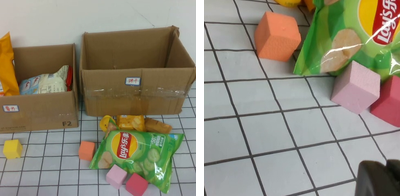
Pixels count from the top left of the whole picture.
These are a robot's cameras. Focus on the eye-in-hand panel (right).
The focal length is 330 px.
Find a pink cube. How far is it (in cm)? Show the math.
Location: (355, 87)
Edge pixels: (345, 108), (368, 68)
Apparent span = √((368 - 345)² + (108 - 68)²) = 46 px
Real span ≈ 5.0 cm
Distance from the camera = focal length × real span / apparent span = 330 × 5.0 / 46 = 35.9 cm
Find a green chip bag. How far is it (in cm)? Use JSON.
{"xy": [370, 26], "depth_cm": 34.5}
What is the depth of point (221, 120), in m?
0.296
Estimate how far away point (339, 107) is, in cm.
36.4
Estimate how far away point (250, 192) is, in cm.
26.7
